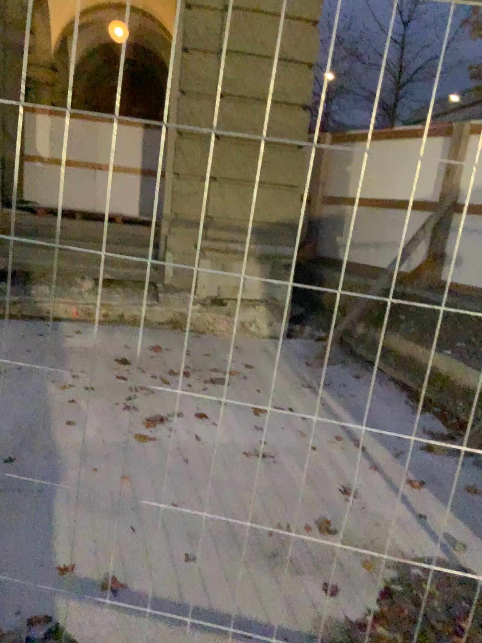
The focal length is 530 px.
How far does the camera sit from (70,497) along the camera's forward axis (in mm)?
2770

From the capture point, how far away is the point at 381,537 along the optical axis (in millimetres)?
2762

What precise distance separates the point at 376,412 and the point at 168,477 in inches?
99.7

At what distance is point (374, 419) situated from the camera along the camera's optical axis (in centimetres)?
482

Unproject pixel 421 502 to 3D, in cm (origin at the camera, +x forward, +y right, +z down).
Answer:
(319, 109, 113)

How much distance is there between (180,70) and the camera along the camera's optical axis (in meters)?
1.11

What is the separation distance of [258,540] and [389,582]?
0.63 metres

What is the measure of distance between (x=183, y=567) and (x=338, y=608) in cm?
68

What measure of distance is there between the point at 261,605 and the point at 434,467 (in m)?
2.02

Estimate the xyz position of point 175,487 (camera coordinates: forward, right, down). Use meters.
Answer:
(2.96, -0.36, 0.96)

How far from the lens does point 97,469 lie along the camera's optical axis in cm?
307

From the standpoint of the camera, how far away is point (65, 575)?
7.19 ft

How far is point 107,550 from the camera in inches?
94.0

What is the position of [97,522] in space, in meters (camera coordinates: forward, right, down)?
(2.58, -0.69, 1.01)

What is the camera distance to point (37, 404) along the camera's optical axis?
395 cm

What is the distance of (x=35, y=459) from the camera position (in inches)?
123
